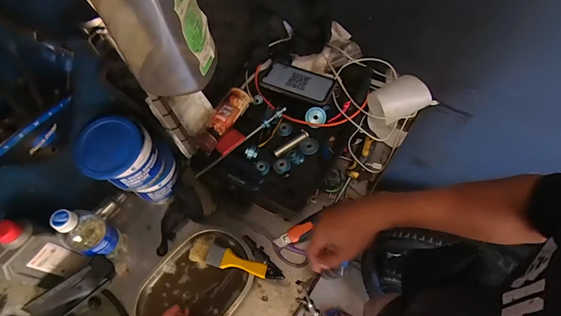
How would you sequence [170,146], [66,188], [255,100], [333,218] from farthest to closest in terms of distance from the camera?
[255,100] → [170,146] → [66,188] → [333,218]

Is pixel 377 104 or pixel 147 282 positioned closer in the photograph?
pixel 147 282

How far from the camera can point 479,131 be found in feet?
2.413

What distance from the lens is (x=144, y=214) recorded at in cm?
65.6

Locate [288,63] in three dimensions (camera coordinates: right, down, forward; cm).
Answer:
(1.7, -21.4, 73.2)

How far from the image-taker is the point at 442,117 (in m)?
0.741

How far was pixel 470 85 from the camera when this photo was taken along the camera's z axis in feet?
2.116

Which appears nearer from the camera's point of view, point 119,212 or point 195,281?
point 195,281

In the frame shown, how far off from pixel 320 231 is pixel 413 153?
22.02 inches

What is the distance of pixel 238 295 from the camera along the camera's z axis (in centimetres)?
56.4

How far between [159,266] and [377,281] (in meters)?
0.891

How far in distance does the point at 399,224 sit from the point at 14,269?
553mm

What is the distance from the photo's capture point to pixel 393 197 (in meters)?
0.455

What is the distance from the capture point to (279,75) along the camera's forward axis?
2.246ft

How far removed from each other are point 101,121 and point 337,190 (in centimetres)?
43.2

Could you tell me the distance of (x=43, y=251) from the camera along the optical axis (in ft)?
1.638

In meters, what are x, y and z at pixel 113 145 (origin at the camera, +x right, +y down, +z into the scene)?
(-0.262, -0.020, 0.506)

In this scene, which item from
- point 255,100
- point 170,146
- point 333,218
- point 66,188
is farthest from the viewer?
point 255,100

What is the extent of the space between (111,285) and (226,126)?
0.355 metres

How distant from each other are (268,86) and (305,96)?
0.084 meters

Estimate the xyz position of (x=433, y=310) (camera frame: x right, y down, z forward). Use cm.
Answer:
(19.4, 19.3, 40.8)

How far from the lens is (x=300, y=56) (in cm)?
70.1

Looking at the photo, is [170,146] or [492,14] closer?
[492,14]
